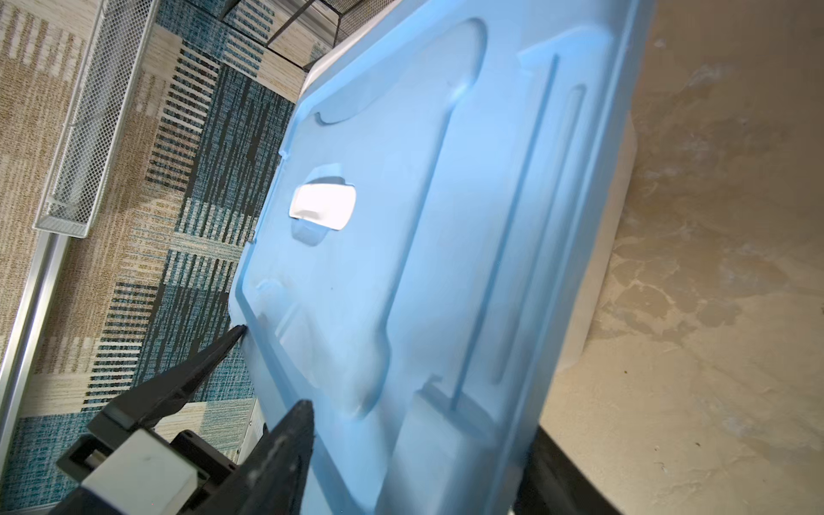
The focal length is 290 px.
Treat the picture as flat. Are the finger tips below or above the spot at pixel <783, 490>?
Above
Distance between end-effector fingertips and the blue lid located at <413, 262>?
Roughly 5.2 cm
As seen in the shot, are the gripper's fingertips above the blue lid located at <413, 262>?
No
